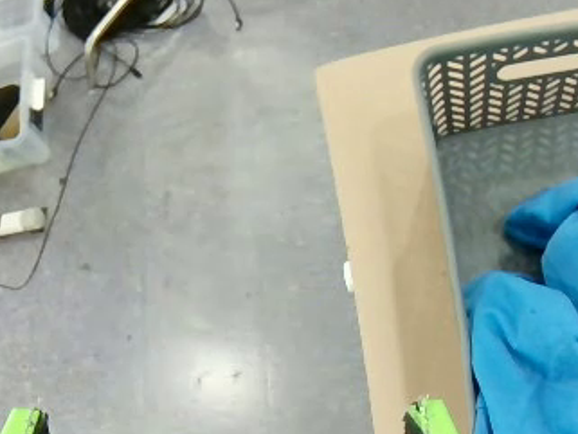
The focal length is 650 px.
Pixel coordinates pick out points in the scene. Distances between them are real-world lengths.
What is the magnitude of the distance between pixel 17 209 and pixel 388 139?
1395 millimetres

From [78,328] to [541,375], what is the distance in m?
1.359

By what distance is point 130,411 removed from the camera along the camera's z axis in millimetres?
1429

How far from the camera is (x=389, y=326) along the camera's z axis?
1.709 feet

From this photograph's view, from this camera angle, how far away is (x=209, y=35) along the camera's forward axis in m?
1.737

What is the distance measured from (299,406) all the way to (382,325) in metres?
0.893

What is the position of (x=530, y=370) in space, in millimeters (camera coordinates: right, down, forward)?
(143, 89, 361)

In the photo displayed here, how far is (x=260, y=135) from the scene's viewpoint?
62.76 inches

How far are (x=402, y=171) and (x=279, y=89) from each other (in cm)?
111.1

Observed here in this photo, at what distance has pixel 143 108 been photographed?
1.701m

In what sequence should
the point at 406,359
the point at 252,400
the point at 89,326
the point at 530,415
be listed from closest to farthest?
1. the point at 530,415
2. the point at 406,359
3. the point at 252,400
4. the point at 89,326

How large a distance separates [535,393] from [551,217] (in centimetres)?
14.0

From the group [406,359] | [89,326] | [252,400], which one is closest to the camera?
[406,359]

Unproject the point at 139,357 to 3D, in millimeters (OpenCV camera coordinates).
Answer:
(-343, 329, 1471)

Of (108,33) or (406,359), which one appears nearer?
(406,359)

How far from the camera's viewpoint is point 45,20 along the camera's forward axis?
5.813 ft

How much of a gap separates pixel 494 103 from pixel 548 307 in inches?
8.68

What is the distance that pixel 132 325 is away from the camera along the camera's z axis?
4.930 ft

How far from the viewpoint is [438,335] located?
20.12 inches

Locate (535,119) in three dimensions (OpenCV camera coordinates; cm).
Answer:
(21.9, -8.4, 54.6)

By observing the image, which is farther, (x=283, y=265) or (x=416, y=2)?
(x=416, y=2)

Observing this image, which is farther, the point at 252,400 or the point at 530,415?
the point at 252,400

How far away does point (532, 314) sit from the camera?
0.361 m
